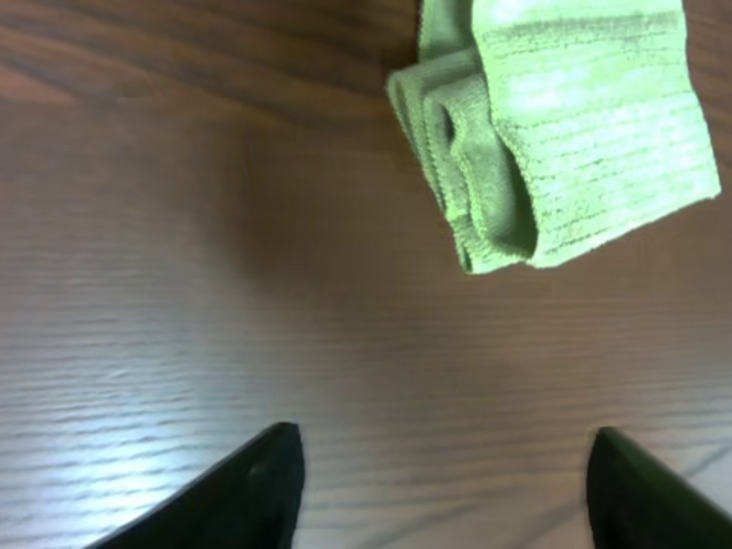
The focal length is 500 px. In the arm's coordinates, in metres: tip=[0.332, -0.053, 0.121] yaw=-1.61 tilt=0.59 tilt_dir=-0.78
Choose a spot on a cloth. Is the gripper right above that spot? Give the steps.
Cloth: pixel (548, 109)
Where the gripper would land: (314, 343)
Offset right in the picture ≈ 0.089 m
Offset up in the picture ≈ 0.101 m
Picture right, in the arm's axes = (cos(yaw), sin(yaw)) = (cos(-1.61), sin(-1.61)) = (-0.039, -0.999)
Picture up, in the arm's axes = (-sin(yaw), cos(yaw)) = (0.999, -0.039)
Move = offset right × picture right + offset up × picture up = 0.089 × (-0.039, -0.999) + 0.101 × (0.999, -0.039) = (0.097, -0.093) m
Target = tip + move = (0.332, -0.053) + (0.097, -0.093) = (0.429, -0.146) m
Length of the move = √(0.097² + (-0.093)²) = 0.134 m
Lined up (within 0.02 m)? 0.134 ≥ 0.02, so no
